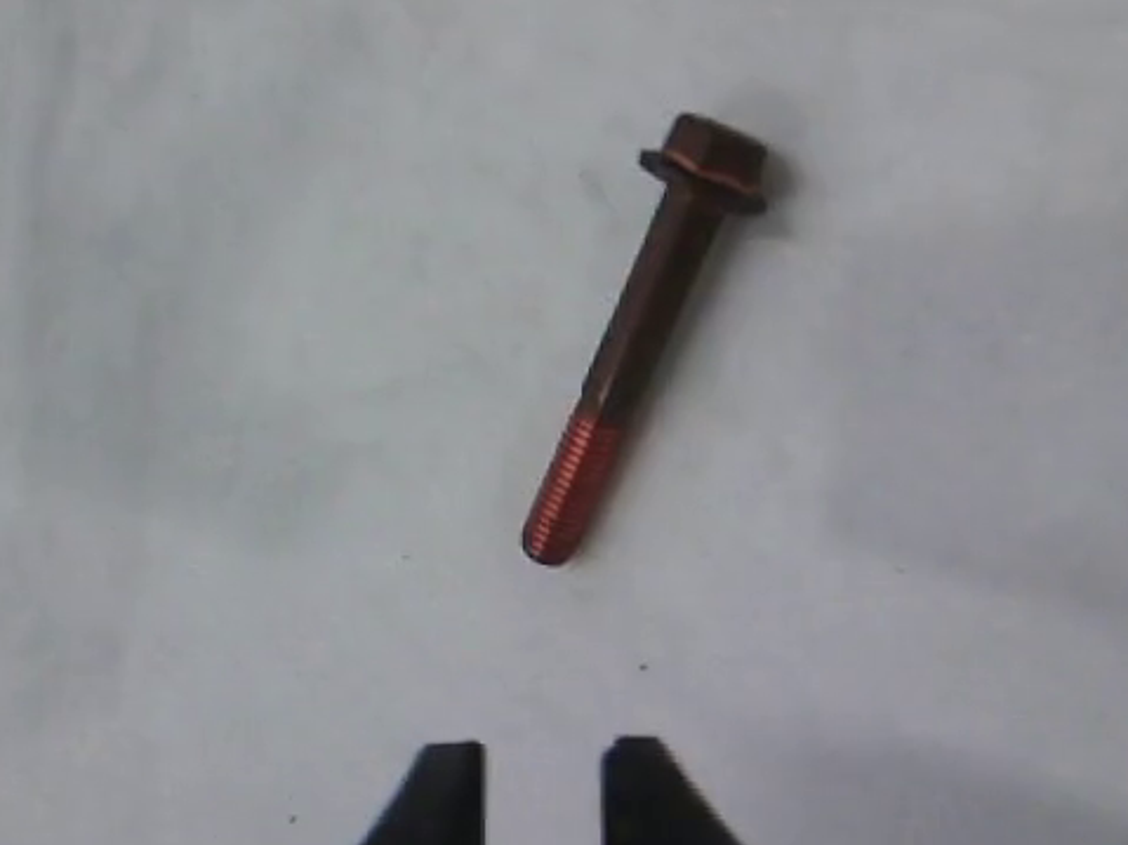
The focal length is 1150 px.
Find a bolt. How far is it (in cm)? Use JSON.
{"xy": [637, 342], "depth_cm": 17.8}
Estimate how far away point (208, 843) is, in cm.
23.3
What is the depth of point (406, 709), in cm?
21.1
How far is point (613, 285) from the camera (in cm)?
18.7
